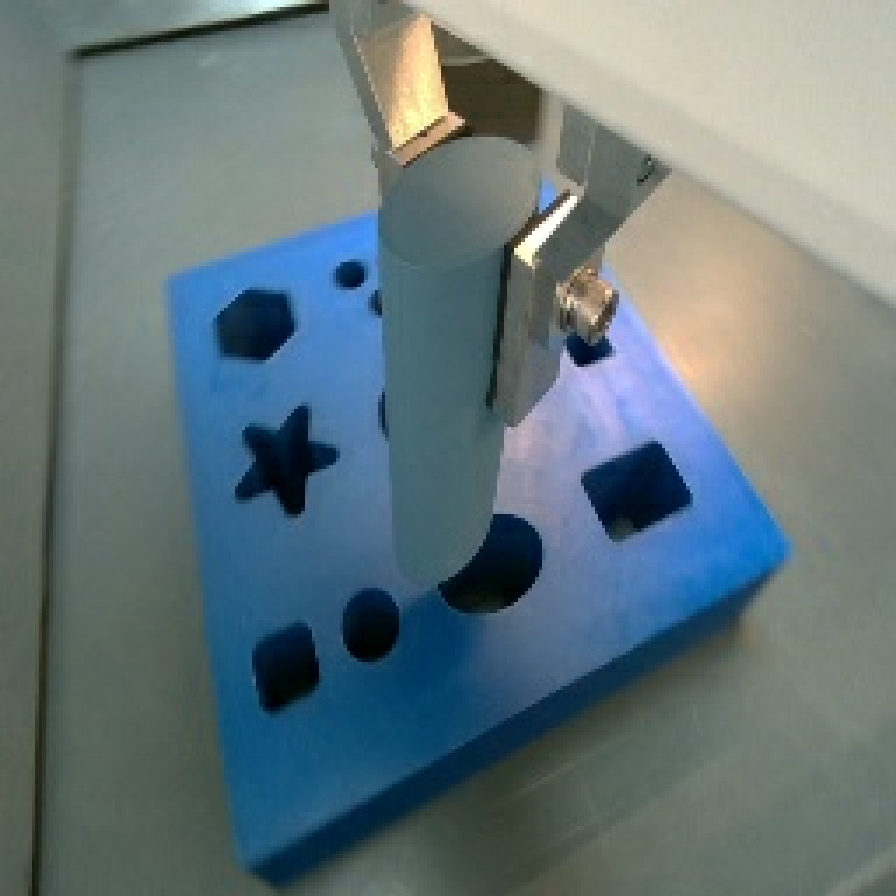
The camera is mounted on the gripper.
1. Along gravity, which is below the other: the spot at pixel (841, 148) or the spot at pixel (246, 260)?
The spot at pixel (246, 260).
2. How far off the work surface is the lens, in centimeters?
24.9 cm.
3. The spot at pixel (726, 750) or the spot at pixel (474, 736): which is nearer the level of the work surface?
The spot at pixel (726, 750).
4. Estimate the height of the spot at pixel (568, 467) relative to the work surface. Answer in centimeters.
4.9 cm.
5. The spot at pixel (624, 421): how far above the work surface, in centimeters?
5.0 cm.
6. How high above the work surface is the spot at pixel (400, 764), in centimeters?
5.0 cm.
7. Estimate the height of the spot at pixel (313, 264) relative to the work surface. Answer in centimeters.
5.0 cm.
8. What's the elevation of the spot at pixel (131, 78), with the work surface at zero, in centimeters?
0.0 cm.
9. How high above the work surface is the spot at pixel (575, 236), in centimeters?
18.0 cm.
